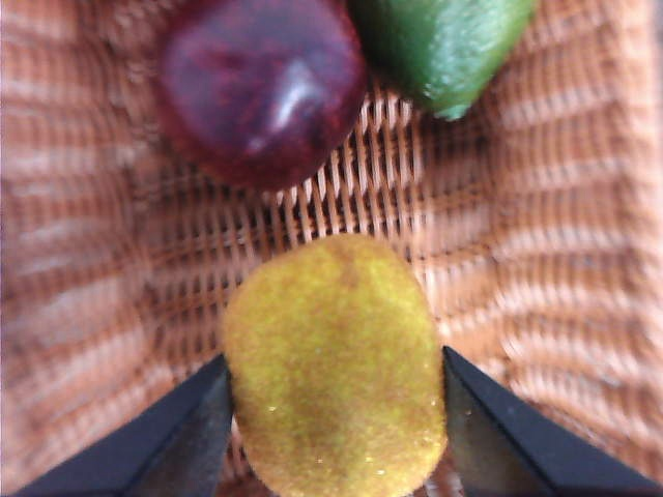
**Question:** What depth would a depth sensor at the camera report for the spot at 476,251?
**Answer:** Seen from the camera, the spot at 476,251 lies at a depth of 18.3 centimeters.

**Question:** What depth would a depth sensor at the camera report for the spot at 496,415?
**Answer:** Seen from the camera, the spot at 496,415 lies at a depth of 8.6 centimeters.

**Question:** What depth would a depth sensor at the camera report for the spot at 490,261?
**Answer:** Seen from the camera, the spot at 490,261 lies at a depth of 18.1 centimeters.

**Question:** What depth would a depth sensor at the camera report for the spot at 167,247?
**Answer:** Seen from the camera, the spot at 167,247 lies at a depth of 17.9 centimeters.

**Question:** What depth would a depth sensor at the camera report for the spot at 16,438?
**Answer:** Seen from the camera, the spot at 16,438 lies at a depth of 12.8 centimeters.

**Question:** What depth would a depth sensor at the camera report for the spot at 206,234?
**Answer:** Seen from the camera, the spot at 206,234 lies at a depth of 17.9 centimeters.

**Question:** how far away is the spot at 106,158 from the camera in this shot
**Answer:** The spot at 106,158 has a depth from the camera of 16.7 centimeters.

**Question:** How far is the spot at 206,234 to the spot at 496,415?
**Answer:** The estimated distance from the spot at 496,415 to the spot at 206,234 is 12.7 centimeters.

